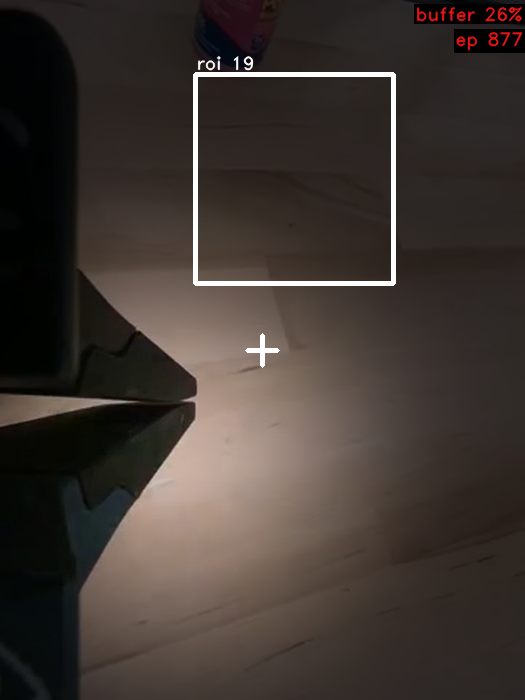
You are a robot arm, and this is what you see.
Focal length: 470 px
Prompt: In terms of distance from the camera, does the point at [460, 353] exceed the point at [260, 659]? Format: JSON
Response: {"answer": true}

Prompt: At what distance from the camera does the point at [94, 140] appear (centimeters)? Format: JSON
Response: {"answer_cm": 20.2}

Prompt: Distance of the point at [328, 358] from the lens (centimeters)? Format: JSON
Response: {"answer_cm": 20.7}

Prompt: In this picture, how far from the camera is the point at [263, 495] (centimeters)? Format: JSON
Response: {"answer_cm": 17.6}

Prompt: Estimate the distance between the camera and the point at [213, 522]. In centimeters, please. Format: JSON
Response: {"answer_cm": 16.6}

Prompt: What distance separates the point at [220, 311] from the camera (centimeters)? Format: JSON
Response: {"answer_cm": 19.6}

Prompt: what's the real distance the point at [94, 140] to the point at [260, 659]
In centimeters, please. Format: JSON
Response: {"answer_cm": 21.1}

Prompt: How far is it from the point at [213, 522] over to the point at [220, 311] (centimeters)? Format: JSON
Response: {"answer_cm": 8.3}

